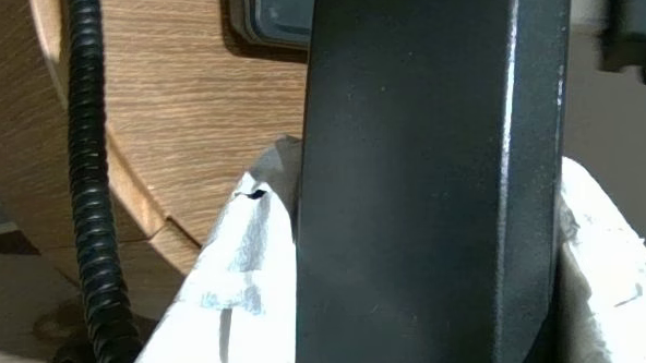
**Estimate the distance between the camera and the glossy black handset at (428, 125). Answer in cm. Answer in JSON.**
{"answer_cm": 10.2}

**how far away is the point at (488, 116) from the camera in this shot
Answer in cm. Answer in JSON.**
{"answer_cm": 9.8}

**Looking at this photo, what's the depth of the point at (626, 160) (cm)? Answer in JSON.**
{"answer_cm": 96.6}

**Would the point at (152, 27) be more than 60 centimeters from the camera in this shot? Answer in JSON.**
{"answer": false}

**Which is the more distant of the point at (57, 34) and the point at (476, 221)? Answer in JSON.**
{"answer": "point at (57, 34)"}

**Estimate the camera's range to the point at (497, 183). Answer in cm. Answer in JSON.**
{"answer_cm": 9.6}

